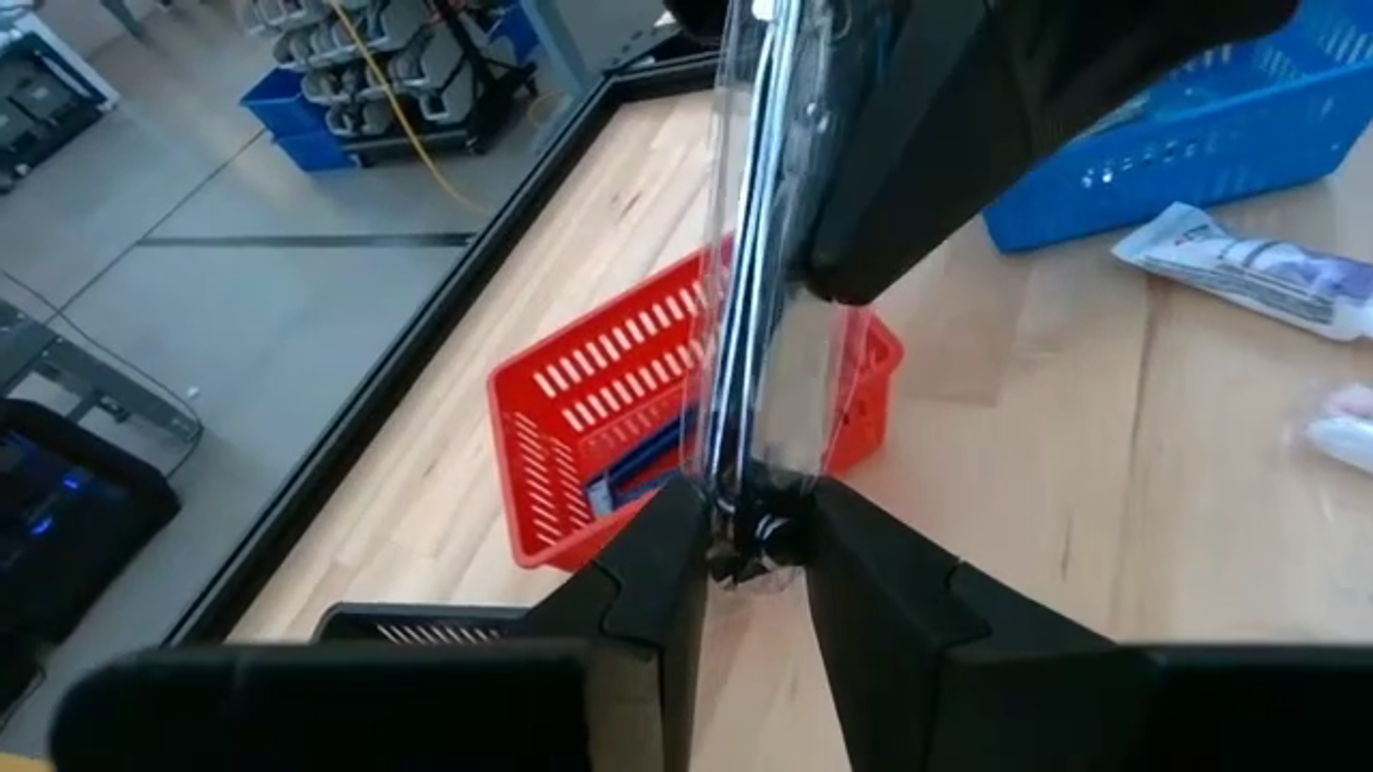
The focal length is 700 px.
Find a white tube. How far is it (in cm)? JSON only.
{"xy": [1309, 288], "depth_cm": 22.9}
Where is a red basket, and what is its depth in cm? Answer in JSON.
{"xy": [584, 395], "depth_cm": 33.2}
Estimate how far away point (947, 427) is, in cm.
27.1
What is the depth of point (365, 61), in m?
2.66
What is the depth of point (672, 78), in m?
0.54
